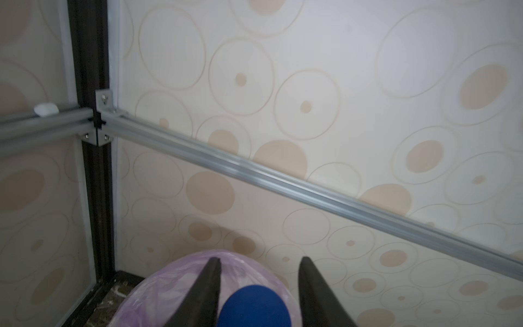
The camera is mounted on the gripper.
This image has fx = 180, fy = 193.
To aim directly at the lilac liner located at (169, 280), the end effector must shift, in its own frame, down.
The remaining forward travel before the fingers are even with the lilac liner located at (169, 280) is 113 mm.
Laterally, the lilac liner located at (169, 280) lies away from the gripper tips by 133 mm left.
